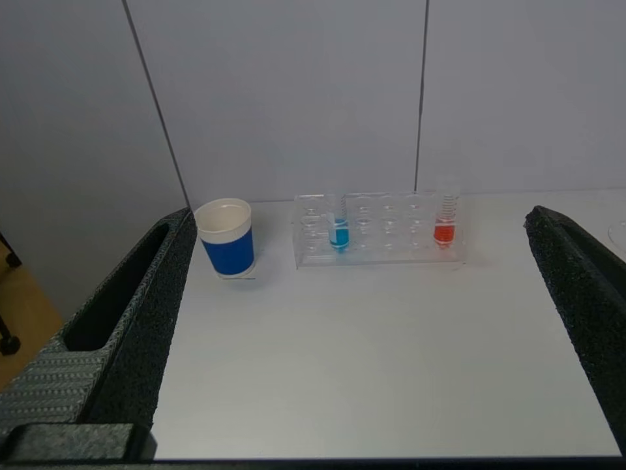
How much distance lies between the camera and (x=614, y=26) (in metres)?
0.539

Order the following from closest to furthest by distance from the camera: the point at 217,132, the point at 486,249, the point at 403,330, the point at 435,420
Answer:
the point at 435,420 → the point at 403,330 → the point at 486,249 → the point at 217,132

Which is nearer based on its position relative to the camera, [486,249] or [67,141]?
[486,249]

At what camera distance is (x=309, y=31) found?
0.571 m

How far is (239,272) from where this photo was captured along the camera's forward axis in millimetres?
598

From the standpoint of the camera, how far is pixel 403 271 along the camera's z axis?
579 millimetres

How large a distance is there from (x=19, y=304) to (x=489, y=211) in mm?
1852

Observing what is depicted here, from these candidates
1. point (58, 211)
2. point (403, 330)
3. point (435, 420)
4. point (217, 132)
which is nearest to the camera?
point (435, 420)

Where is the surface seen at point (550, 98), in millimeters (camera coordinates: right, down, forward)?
(355, -203, 607)

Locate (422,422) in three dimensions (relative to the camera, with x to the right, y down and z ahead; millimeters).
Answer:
(108, 184, 408)

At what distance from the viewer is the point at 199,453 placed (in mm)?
411

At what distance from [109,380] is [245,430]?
1.283 ft

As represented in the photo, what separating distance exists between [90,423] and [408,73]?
61.5 cm

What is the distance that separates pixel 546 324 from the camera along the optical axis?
1.585 feet

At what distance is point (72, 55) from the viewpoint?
2.063 feet

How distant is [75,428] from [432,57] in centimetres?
62.3

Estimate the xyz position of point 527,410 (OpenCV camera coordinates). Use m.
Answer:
(0.213, 0.173, 0.406)

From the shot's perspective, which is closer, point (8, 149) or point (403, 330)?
point (403, 330)

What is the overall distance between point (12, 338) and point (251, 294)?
1.438m

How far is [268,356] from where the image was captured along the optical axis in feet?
1.607

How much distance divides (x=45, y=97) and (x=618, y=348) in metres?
0.809

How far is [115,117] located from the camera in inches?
27.24

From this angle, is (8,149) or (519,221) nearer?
(519,221)
